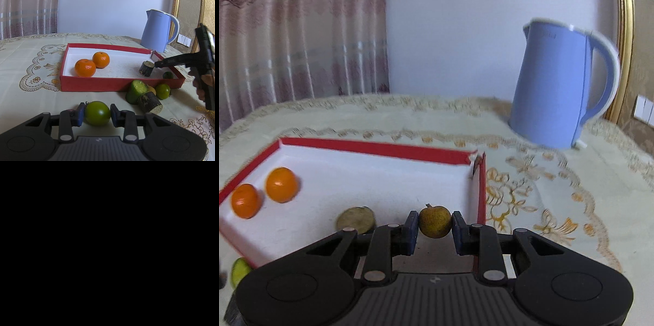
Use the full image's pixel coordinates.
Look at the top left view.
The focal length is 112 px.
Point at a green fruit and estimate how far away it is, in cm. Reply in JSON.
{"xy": [97, 113], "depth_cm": 12.5}
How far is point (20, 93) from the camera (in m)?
0.169
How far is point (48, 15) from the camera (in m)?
1.015
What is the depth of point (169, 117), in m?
0.166
